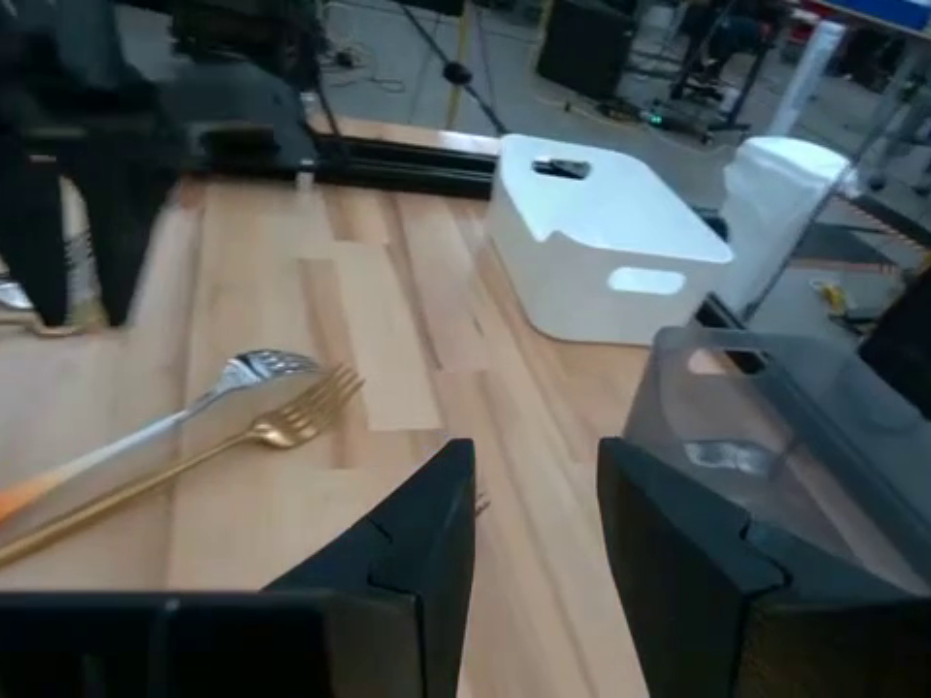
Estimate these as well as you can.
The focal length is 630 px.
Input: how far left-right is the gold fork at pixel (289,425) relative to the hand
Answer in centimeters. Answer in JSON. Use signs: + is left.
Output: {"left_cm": 11.2}
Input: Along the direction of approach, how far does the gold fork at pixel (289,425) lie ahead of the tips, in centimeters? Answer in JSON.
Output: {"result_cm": 19.5}
